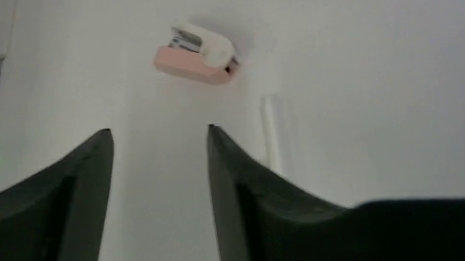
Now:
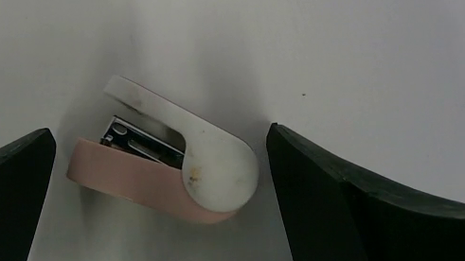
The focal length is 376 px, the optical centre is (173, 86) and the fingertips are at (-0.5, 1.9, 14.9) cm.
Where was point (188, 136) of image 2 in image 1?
[203, 37]
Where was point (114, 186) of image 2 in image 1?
[172, 63]
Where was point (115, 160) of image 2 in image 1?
[173, 52]
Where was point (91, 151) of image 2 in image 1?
[164, 50]
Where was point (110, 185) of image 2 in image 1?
[171, 63]
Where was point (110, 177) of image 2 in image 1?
[171, 59]
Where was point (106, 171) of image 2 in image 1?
[169, 57]
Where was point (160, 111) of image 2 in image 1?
[192, 30]
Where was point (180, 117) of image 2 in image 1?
[200, 31]
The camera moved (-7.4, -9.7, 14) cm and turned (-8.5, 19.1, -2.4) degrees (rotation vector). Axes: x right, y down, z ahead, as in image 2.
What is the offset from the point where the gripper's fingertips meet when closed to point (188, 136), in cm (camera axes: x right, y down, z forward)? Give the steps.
Same point in image 1: (203, 37)
Lens distortion: small
With the camera's turn undone = (203, 37) rotated by (8.5, -19.1, 2.4) degrees = (78, -25)
Parallax in y = -25 - 136 = -161 px
Pixels from centre = -25 - 86 = -111 px
Depth = (focal length · move down - pixels from centre · move ahead) / parallax = (376 · (-9.7) - (-111) · 14) / (-161) = (-3647.2 - (-1554)) / (-161) = -2093.2 / (-161) = 13.0 cm
Right of the camera = (x - centre x) · depth / focal length = (188 - 173) · 13.0 / 376 = 0.5 cm
Down from the camera = (y - centre y) · depth / focal length = (136 - 86) · 13.0 / 376 = 1.7 cm
Offset = (right, down, depth) - fingertips = (0.5, 1.7, 13.0) - (-0.5, 1.9, 14.9) = (1.0, -0.2, -1.9) cm
Between the fingers? maybe
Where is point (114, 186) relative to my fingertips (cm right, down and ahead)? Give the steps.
Same point in image 1: (172, 63)
Lens distortion: small
With the camera's turn undone = (172, 63) rotated by (8.5, -19.1, 2.4) degrees = (42, 0)
Parallax in y = 0 - 186 = -186 px
Pixels from centre = 0 - 86 = -86 px
Depth = (focal length · move down - pixels from centre · move ahead) / parallax = (376 · (-9.7) - (-86) · 14) / (-186) = (-3647.2 - (-1204)) / (-186) = -2443.2 / (-186) = 13.1 cm
Right of the camera = (x - centre x) · depth / focal length = (114 - 173) · 13.1 / 376 = -2.1 cm
Down from the camera = (y - centre y) · depth / focal length = (186 - 86) · 13.1 / 376 = 3.5 cm
Offset = (right, down, depth) - fingertips = (-2.1, 3.5, 13.1) - (-0.5, 1.9, 14.9) = (-1.6, 1.6, -1.8) cm
Between the fingers? yes
